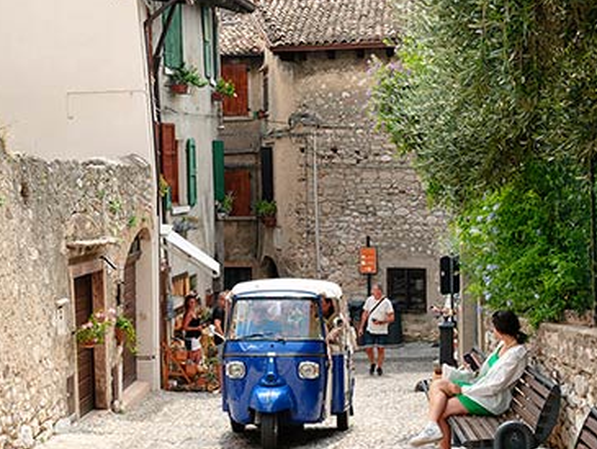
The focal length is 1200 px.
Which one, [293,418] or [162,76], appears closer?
[293,418]

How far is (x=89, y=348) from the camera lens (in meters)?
16.0

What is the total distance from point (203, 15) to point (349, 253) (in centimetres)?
815

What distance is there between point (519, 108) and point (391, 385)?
1089 cm

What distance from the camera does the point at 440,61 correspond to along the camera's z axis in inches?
377

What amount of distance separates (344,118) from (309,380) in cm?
1785

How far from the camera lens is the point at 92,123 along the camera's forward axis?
19.4 meters

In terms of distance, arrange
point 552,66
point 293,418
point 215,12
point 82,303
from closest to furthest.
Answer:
point 552,66
point 293,418
point 82,303
point 215,12

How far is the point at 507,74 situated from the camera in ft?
28.0

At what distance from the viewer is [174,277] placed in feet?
74.8

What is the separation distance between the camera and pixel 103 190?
54.0 ft

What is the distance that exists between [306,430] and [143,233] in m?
6.77

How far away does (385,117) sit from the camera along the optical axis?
41.7ft

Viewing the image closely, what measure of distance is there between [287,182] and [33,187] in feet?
58.1

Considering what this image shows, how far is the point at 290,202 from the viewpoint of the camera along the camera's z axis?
30.6 meters

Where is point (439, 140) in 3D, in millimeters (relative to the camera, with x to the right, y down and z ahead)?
(1275, -765, 10904)

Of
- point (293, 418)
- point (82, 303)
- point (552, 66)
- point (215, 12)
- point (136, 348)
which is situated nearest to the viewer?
point (552, 66)

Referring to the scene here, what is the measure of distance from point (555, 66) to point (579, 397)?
2.42 meters

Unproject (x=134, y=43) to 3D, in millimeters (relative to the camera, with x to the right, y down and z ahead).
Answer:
(-2620, -2896, 19100)

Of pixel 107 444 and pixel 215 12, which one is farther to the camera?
pixel 215 12

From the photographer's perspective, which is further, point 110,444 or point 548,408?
point 110,444

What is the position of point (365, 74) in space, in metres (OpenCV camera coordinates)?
(1.68, -3.74, 29.96)

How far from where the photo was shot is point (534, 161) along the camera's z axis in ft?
34.9
